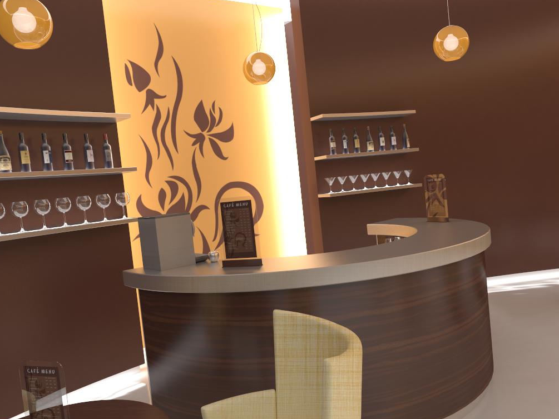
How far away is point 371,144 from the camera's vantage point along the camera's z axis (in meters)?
5.72

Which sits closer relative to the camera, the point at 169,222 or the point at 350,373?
the point at 350,373

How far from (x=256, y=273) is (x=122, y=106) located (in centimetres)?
320

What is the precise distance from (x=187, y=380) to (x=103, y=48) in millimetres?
2889

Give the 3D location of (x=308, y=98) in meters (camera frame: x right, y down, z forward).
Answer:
(0.32, -1.25, 5.55)

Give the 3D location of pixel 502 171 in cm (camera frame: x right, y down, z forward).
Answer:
(287, -48, 635)

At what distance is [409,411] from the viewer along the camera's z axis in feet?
9.20

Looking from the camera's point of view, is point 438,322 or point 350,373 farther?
point 438,322

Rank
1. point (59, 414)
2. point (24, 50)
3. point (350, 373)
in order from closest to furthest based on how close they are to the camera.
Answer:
1. point (350, 373)
2. point (59, 414)
3. point (24, 50)

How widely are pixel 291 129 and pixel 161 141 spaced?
177cm

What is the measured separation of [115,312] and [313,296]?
224 cm

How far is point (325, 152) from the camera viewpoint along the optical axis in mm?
5646

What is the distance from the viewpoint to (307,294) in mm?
2679

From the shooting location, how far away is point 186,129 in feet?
18.1

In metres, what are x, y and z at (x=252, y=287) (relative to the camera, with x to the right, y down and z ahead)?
(-0.14, 0.42, 2.66)

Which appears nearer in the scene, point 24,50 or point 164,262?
point 164,262

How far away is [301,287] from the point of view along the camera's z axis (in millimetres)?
2631

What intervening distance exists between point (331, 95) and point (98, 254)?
3122mm

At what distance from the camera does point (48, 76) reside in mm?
3872

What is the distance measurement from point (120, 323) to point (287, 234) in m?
2.59

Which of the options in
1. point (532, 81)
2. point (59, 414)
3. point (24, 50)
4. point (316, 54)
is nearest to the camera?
point (59, 414)

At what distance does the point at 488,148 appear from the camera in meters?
6.32

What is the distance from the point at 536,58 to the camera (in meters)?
6.33
